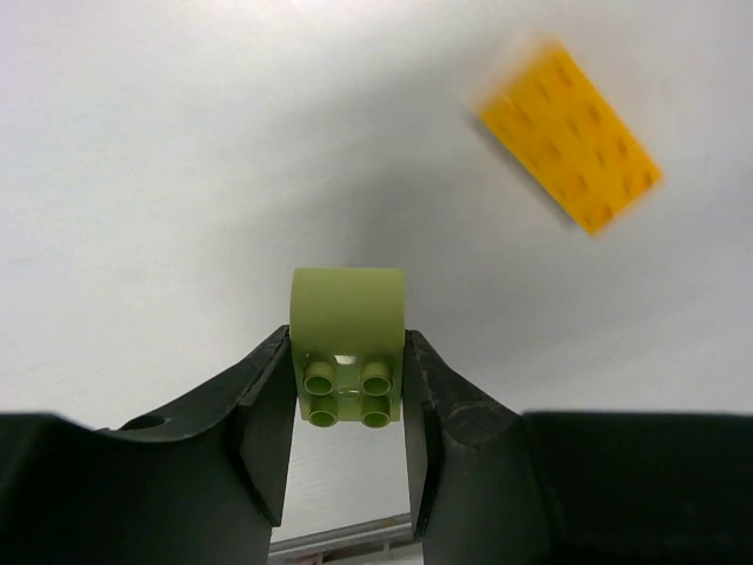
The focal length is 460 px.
the lime green lego @ (346, 311) maximum length (cm)	5
the lime green lego @ (346, 311) physical width (cm)	3
